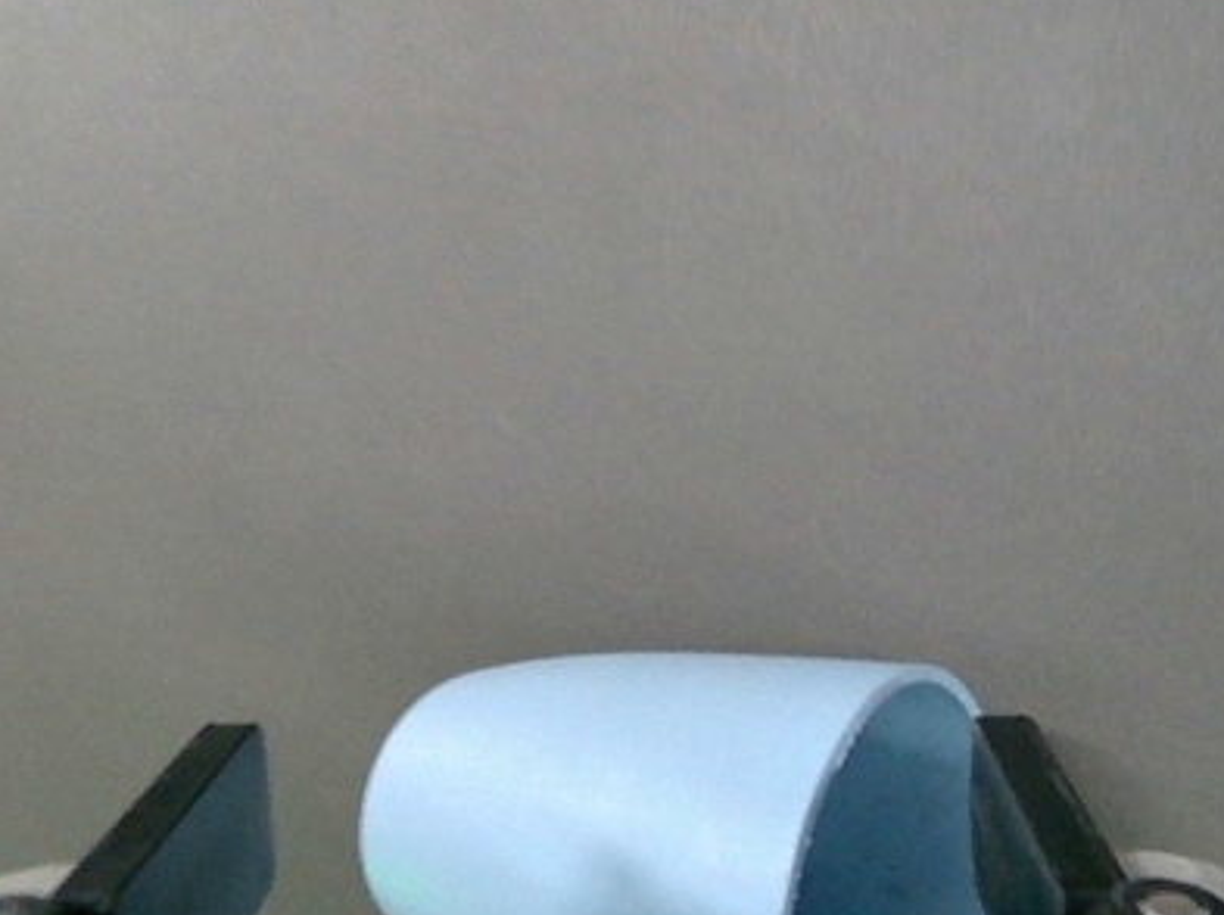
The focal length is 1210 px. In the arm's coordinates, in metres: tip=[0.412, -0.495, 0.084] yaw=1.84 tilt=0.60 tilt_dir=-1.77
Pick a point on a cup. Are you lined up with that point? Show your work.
Cup: pixel (633, 844)
Where the gripper would land if lowered vertically: (693, 778)
Gap right in the image ≈ -0.009 m
Gap up in the image ≈ -0.009 m
Image right, in the arm's axes = (cos(yaw), sin(yaw)) = (cos(1.84), sin(1.84)) = (-0.266, 0.964)
Image up, in the arm's axes = (-sin(yaw), cos(yaw)) = (-0.964, -0.266)
Move = gap right × image right + gap up × image up = -0.009 × (-0.266, 0.964) + (-0.009) × (-0.964, -0.266) = (0.011, -0.006) m
New position = tip + move = (0.412, -0.495) + (0.011, -0.006) = (0.423, -0.501) m
Distance to move = √(0.011² + (-0.006)²) = 0.013 m
Lined up (within 0.02 m)? 0.013 < 0.02, so yes
